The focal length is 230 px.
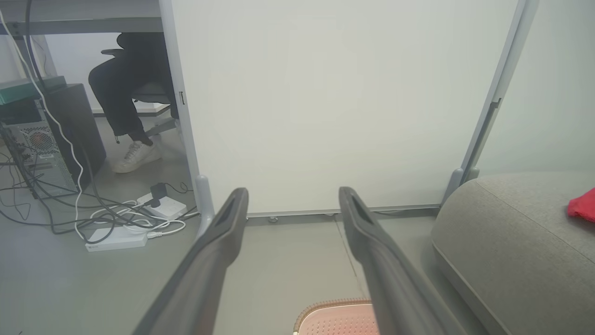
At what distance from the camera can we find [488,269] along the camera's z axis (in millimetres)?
465

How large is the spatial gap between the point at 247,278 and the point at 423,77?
78.2 cm

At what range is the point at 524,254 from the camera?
1.313 feet

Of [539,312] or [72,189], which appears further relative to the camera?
[72,189]

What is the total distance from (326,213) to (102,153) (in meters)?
1.361

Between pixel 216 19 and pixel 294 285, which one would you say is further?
pixel 294 285

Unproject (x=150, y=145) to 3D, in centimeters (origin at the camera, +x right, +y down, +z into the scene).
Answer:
(-85.6, -8.9, 132.9)

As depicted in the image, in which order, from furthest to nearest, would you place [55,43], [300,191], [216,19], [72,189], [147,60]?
[55,43] → [147,60] → [72,189] → [300,191] → [216,19]

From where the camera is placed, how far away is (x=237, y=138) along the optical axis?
679mm

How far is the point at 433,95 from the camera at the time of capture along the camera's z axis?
0.694 m

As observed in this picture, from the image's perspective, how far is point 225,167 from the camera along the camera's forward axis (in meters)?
0.717

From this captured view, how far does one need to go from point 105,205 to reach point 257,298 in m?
0.742

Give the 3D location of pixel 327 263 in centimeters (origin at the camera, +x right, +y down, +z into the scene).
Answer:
(9.7, 32.0, 70.9)

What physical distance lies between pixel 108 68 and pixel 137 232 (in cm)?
78.3

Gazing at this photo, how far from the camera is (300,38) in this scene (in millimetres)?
574

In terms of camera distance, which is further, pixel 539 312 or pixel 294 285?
pixel 294 285

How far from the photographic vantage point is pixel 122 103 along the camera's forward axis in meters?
1.104

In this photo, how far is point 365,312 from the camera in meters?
0.455

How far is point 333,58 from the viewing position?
60.8 centimetres

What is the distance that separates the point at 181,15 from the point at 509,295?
91.0cm

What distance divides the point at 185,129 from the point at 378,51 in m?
0.575

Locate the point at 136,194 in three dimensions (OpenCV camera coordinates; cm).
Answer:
(-74.3, 15.5, 104.9)

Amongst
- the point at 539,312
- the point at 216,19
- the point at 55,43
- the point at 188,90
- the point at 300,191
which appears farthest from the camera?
the point at 55,43
